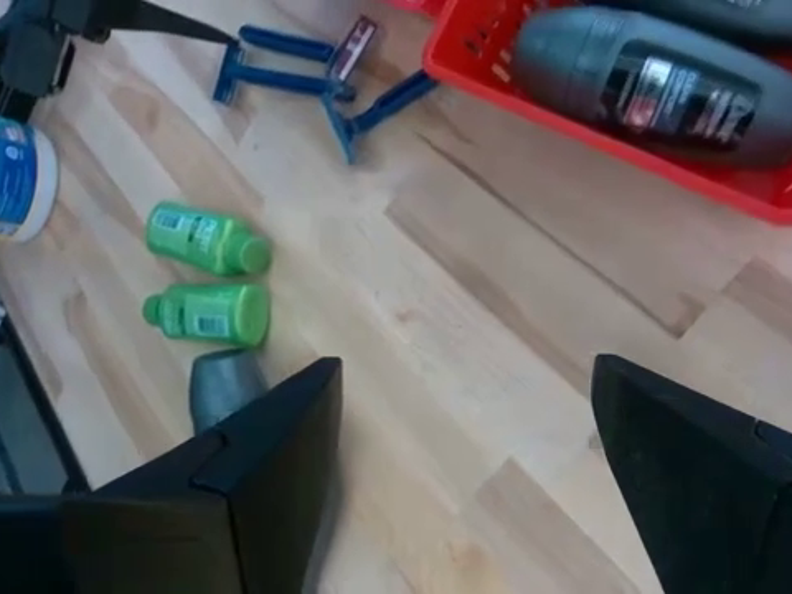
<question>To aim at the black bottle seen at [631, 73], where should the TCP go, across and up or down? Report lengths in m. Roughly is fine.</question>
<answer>right 0.06 and up 0.06</answer>
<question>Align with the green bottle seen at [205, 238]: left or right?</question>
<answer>left</answer>
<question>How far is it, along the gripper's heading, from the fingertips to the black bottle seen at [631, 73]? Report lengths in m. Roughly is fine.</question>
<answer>0.11</answer>
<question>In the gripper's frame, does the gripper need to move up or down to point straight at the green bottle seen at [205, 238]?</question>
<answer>down</answer>
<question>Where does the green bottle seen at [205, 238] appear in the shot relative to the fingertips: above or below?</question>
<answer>above</answer>
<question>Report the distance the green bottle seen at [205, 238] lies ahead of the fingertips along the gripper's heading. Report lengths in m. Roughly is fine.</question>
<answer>0.22</answer>
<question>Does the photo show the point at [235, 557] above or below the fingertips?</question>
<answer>below</answer>
